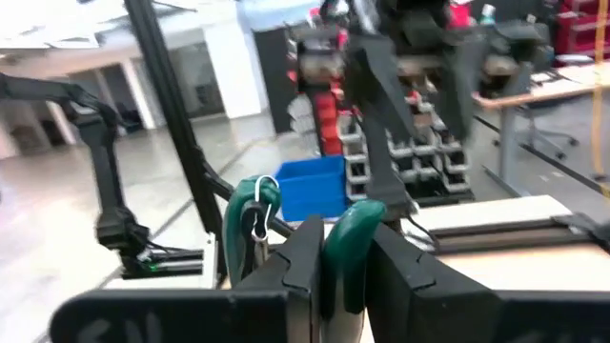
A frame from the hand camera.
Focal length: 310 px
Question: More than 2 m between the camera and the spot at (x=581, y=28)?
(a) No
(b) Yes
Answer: b

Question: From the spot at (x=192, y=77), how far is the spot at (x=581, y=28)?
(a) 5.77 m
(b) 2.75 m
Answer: a

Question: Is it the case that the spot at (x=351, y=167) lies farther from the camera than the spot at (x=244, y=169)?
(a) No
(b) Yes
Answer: a

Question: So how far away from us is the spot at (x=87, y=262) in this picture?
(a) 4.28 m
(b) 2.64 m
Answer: b

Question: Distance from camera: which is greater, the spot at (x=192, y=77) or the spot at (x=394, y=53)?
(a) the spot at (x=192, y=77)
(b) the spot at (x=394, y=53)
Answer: a

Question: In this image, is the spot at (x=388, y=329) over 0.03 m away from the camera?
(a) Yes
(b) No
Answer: a

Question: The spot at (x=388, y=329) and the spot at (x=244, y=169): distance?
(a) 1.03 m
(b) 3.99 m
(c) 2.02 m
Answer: b

